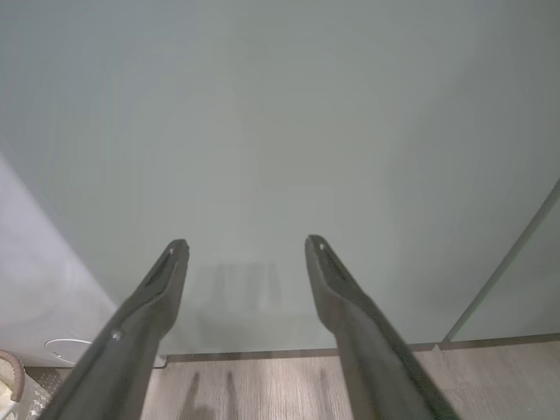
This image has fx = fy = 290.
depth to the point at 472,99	19 cm.
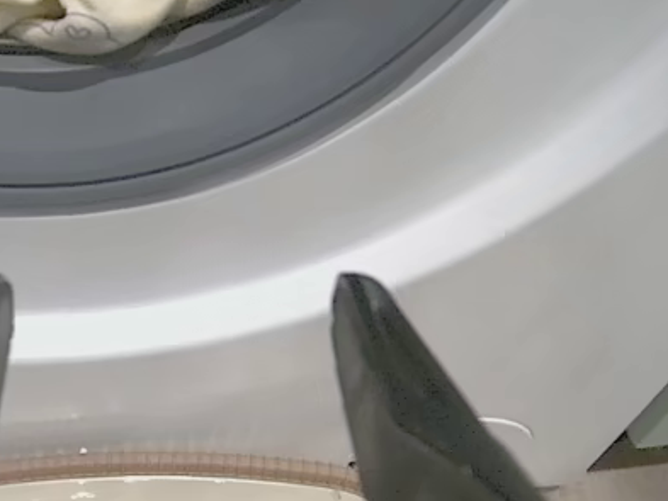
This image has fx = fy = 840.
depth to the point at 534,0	26 cm.
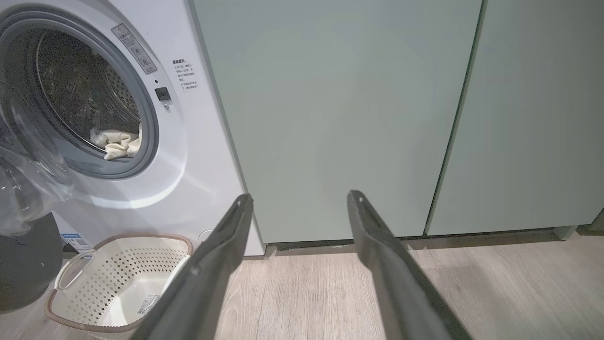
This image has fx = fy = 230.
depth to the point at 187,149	45 cm.
